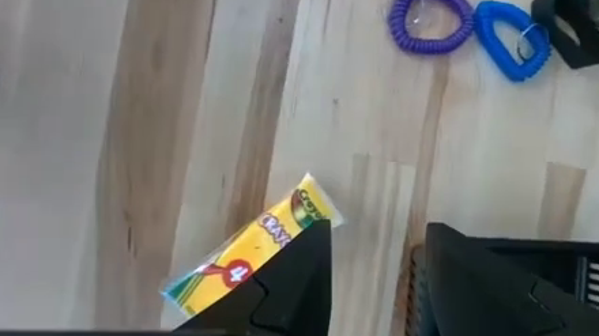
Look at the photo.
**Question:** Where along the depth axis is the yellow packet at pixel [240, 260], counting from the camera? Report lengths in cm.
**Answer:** Depth: 22.7 centimeters.

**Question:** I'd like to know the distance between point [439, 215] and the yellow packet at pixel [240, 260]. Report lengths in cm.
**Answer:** approx 12.6 centimeters

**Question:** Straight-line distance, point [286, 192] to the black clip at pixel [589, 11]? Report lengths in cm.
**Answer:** That's roughly 22.6 centimeters.

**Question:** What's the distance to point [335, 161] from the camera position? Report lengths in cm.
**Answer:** Roughly 26.0 centimeters from the viewpoint.

